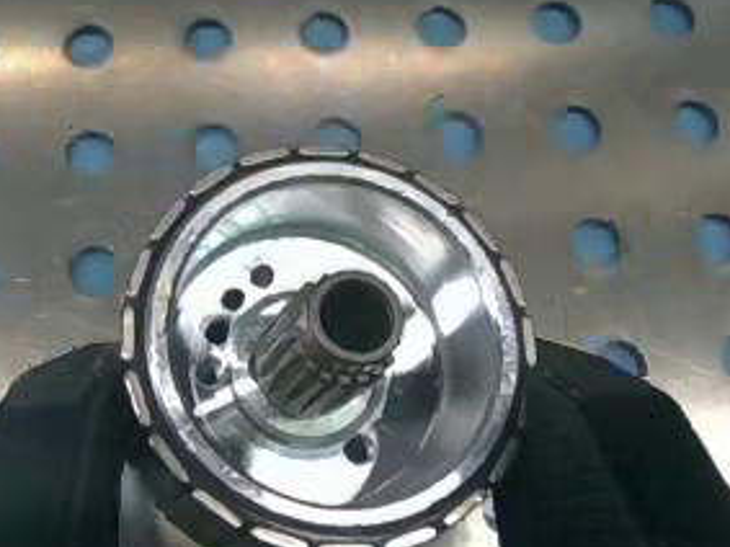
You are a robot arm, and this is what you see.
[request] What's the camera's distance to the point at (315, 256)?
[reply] 0.10 meters
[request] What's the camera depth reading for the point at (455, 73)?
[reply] 0.16 meters
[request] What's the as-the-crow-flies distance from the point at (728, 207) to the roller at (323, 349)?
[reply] 0.09 meters
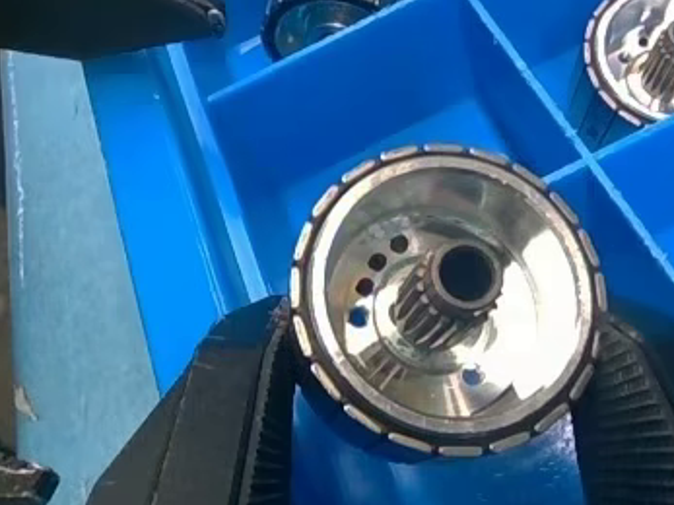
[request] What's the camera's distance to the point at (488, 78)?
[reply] 0.16 meters
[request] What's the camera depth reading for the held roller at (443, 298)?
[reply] 0.08 meters
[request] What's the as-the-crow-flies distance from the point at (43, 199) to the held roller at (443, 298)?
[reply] 0.16 meters
